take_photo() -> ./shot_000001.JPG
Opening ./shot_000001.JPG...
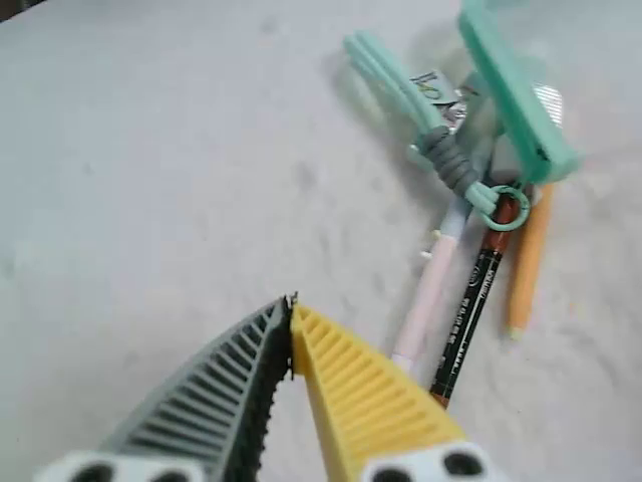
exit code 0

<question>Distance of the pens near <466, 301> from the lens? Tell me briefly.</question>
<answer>About 8.4 inches.</answer>
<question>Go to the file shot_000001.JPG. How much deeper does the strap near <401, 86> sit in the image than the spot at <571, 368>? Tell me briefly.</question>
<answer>The gap is 1.5 inches.</answer>
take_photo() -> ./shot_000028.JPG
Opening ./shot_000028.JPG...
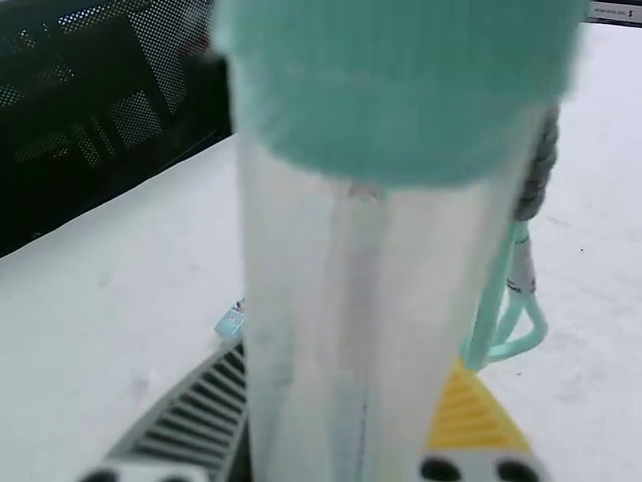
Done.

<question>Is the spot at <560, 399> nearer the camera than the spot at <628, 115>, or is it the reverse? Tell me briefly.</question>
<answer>The spot at <560, 399> is closer.</answer>
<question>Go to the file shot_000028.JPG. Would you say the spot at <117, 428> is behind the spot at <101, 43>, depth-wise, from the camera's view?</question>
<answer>No</answer>
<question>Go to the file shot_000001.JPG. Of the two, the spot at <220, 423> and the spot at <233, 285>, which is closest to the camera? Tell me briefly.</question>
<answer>The spot at <220, 423> is in front.</answer>
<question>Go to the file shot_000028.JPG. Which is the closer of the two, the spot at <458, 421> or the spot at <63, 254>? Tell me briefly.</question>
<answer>The spot at <458, 421> is nearer the lens.</answer>
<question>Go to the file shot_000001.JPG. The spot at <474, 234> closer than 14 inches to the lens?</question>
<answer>Yes</answer>
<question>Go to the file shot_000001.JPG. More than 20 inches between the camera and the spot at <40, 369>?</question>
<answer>No</answer>
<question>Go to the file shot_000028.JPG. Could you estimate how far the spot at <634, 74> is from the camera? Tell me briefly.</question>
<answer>I'd say 17.0 inches.</answer>
